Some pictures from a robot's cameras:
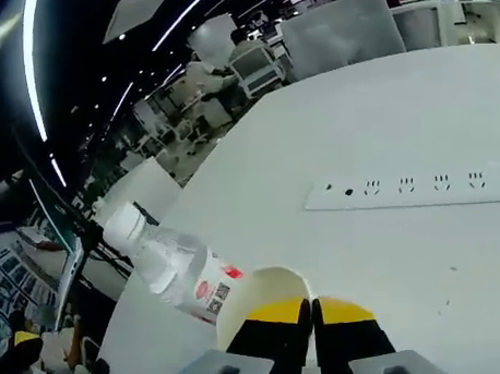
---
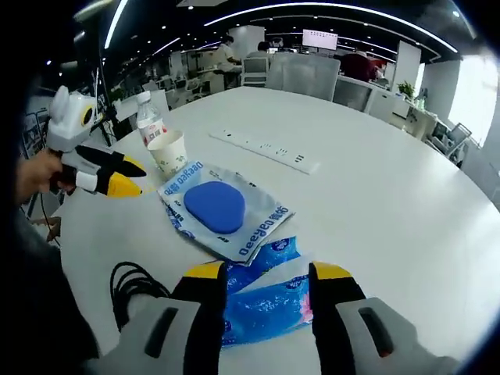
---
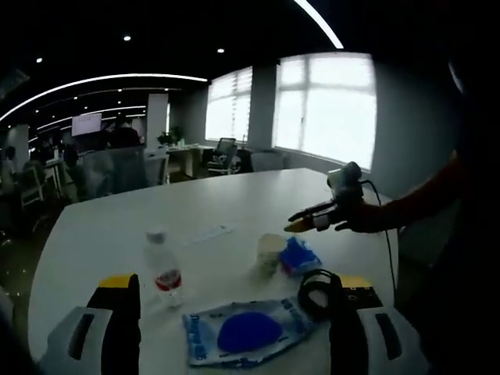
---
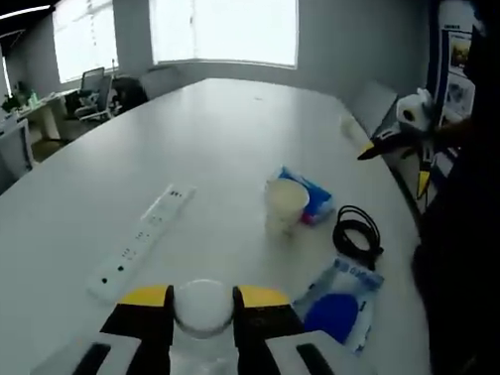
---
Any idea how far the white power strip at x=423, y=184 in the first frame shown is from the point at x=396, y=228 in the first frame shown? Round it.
7 cm

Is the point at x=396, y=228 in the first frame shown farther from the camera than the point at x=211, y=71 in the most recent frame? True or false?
false

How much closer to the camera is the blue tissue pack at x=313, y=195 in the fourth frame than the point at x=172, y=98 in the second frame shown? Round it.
210 cm

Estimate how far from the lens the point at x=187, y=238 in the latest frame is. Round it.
34 cm

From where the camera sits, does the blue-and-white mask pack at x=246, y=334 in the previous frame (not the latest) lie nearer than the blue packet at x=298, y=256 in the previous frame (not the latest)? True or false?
true

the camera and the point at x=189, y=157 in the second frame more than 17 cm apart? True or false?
true

